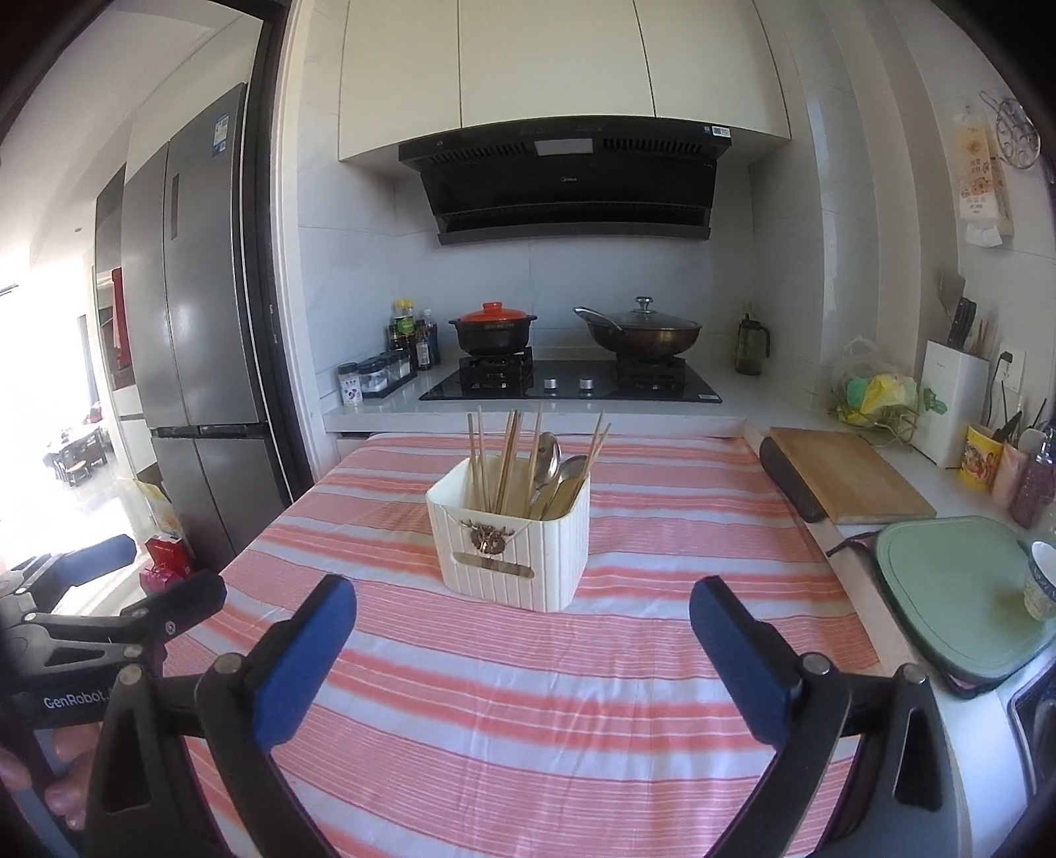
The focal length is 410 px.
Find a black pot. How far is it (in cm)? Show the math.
Position in the image: (493, 332)
Edges: (456, 331), (529, 327)
Apparent size = √((529 − 456)² + (331 − 327)²) = 73 px
Real size ≈ 20.3 cm
Distance = focal length × real size / apparent size = 410 × 20.3 / 73 = 114.0 cm
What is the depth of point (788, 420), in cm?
76.6
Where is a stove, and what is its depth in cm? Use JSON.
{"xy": [511, 377], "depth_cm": 110.3}
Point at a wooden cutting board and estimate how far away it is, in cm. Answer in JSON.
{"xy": [849, 478], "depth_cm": 47.7}
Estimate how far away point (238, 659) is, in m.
0.067
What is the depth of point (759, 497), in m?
0.594
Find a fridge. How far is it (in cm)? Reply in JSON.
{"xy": [225, 480], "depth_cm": 109.6}
